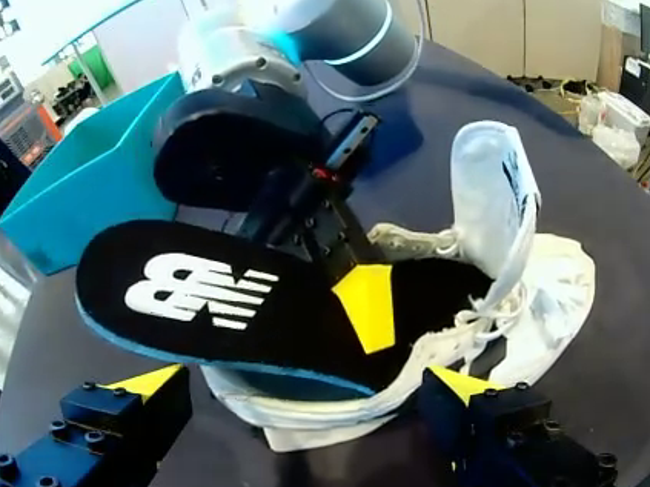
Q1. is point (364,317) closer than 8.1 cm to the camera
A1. no

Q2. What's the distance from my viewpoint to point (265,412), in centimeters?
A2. Roughly 15.0 cm.

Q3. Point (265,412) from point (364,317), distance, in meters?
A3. ~0.073 m

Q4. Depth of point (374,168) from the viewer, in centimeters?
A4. 40.5 cm, roughly.

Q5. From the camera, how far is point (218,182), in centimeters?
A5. That's 16.9 cm.

